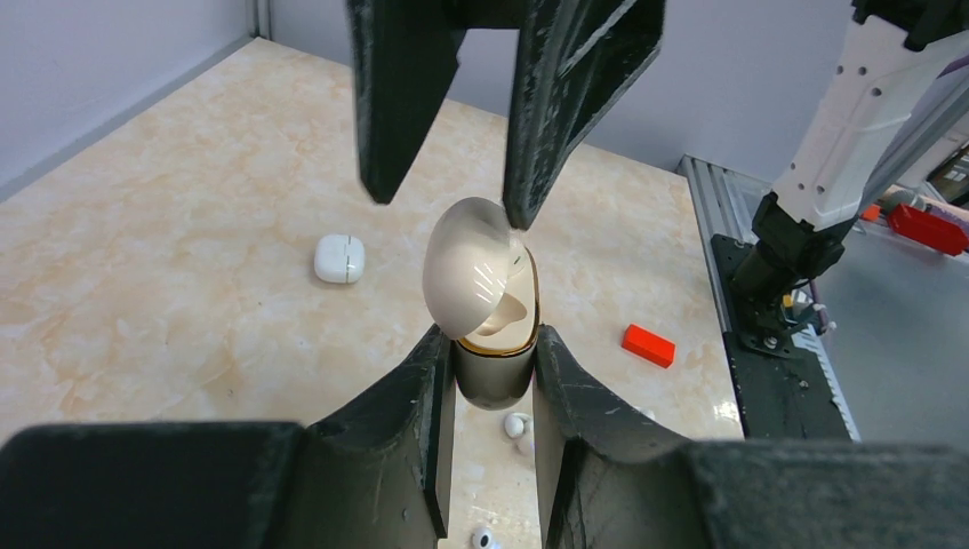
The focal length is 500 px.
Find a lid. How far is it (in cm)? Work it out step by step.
Location: (469, 246)
Opposite edges: (459, 337), (472, 197)
Span in pixels = sqrt((472 - 459)**2 + (337 - 197)**2) = 141 px
Real span ~ 3.7 cm
Distance = focal length * real span / span in pixels = 500 * 3.7 / 141 = 13.1 cm
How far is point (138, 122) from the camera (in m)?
0.548
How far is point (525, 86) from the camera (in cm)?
11.0
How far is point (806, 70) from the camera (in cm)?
72.1
